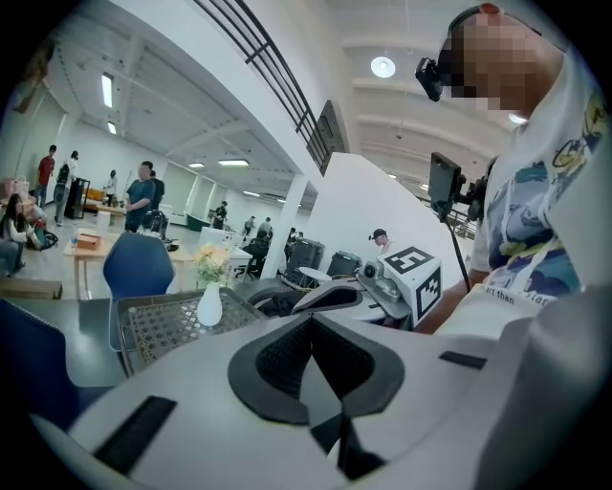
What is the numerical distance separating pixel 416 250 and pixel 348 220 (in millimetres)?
3457

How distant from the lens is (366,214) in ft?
10.956

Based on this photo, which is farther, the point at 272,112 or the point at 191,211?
the point at 191,211

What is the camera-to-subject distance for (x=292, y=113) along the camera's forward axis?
2.096m

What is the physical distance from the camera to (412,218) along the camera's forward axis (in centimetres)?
295.3

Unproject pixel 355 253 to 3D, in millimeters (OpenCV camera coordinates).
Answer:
(1146, 225, 3338)

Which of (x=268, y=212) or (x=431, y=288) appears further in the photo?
(x=268, y=212)

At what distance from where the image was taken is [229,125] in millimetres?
1969

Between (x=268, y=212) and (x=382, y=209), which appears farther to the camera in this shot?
(x=268, y=212)

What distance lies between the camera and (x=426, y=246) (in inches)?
109.26

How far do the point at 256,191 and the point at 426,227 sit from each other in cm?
582.0

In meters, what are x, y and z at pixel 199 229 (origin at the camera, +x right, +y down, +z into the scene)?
(-4.623, -0.624, 5.353)

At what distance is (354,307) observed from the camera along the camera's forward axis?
153 millimetres

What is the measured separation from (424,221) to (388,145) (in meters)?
4.253

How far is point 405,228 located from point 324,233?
1977 millimetres

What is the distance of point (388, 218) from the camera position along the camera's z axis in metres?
3.156

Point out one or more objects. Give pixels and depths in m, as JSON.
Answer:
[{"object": "vase", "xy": [210, 307], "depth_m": 0.479}]

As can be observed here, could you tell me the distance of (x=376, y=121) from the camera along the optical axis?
13.078 ft
